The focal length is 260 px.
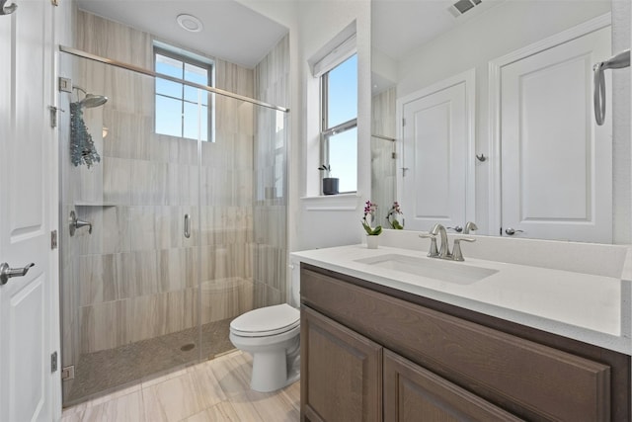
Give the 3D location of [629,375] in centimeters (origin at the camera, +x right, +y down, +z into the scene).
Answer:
(52, 27, 43)

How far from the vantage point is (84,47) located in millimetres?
1993

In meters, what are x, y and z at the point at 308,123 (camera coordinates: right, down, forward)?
(-0.06, -0.73, 2.13)

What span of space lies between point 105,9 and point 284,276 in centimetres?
252

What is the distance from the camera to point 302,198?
2.16m

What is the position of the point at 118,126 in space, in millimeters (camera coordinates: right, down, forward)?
(-1423, -614, 1858)

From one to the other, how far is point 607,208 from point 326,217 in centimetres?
140

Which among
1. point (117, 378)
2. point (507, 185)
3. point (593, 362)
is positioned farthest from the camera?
point (117, 378)

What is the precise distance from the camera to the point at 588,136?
846 millimetres

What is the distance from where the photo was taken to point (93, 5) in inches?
76.1

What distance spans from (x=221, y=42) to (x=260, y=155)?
1.10 meters

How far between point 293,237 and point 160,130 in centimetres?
136

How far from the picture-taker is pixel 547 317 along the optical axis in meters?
0.50

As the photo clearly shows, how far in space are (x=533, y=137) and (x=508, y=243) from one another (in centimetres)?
41

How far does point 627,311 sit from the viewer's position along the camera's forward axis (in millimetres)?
407

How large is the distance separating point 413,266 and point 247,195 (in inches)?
62.8

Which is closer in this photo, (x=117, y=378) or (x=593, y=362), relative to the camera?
(x=593, y=362)

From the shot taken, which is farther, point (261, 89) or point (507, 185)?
point (261, 89)

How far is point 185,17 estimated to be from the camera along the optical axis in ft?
6.73

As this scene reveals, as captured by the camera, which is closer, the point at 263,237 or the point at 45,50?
the point at 45,50

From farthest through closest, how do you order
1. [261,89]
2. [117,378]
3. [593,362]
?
[261,89] → [117,378] → [593,362]

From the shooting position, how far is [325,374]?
3.53 ft

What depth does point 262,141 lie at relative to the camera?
92.1 inches
